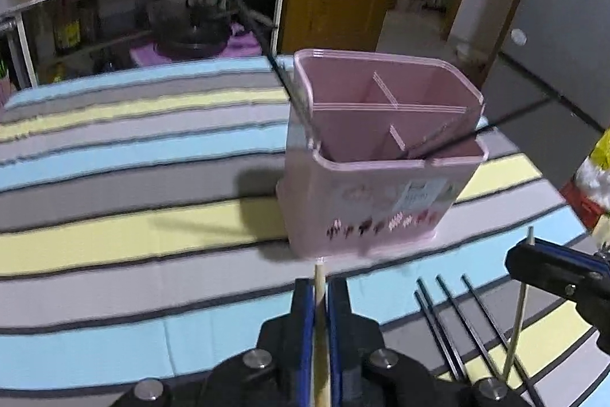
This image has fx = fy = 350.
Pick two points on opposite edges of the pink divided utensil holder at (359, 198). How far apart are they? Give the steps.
Real span ≈ 17.2 cm
Opposite edges: (375, 251), (391, 55)
Span in the image = √((391 - 375)² + (251 - 55)²) = 197 px
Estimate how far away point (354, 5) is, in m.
1.76
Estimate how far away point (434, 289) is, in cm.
29.4
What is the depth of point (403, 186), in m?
0.25
